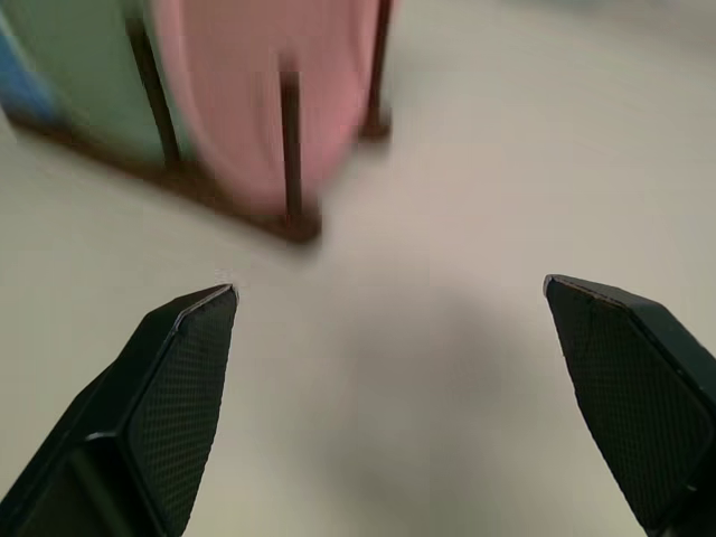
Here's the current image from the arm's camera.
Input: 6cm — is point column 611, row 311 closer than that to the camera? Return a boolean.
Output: False
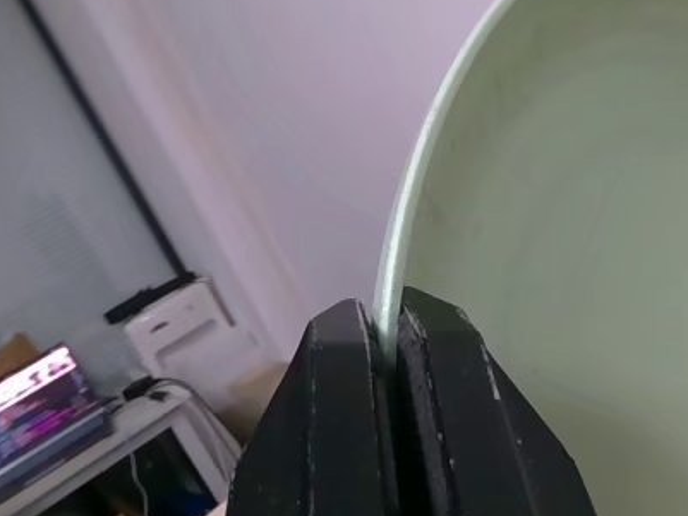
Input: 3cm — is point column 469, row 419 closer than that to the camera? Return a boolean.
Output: False
